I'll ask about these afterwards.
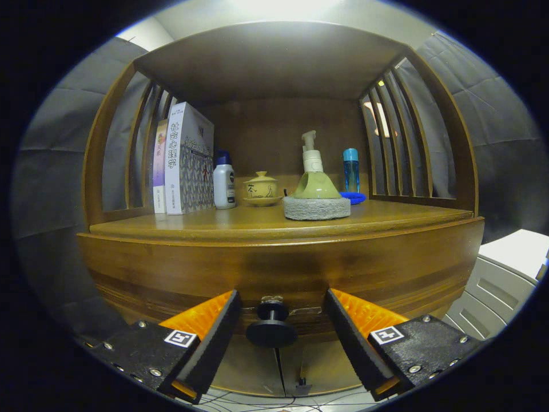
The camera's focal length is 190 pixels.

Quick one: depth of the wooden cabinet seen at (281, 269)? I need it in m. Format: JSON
{"estimate_m": 0.136}
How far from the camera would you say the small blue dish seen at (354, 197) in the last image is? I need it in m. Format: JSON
{"estimate_m": 0.328}
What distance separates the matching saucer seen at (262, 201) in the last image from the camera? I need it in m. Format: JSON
{"estimate_m": 0.369}
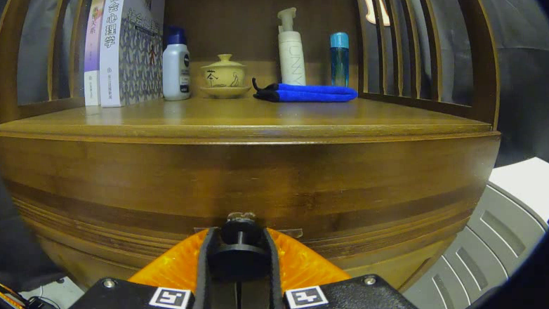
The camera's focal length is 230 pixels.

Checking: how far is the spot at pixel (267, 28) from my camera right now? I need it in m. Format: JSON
{"estimate_m": 0.412}
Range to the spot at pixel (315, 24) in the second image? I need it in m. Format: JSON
{"estimate_m": 0.418}
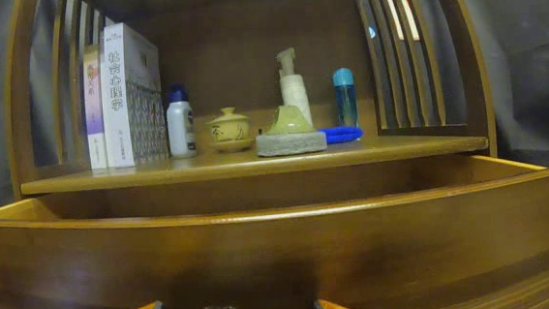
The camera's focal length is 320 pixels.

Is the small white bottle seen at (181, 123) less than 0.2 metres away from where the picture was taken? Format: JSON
{"estimate": false}
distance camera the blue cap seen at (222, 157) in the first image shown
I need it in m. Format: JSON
{"estimate_m": 0.366}
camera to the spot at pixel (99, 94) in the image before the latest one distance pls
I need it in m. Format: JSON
{"estimate_m": 0.256}
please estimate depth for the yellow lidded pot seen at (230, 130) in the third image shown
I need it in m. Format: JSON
{"estimate_m": 0.504}
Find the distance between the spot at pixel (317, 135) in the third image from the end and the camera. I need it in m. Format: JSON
{"estimate_m": 0.479}
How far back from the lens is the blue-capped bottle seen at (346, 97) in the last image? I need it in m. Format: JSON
{"estimate_m": 0.538}
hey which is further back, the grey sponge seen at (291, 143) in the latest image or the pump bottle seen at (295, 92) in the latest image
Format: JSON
{"estimate": "pump bottle"}
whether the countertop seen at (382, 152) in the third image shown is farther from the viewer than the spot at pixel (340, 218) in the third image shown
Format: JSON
{"estimate": true}
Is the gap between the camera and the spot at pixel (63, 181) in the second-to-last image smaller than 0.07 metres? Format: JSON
{"estimate": false}
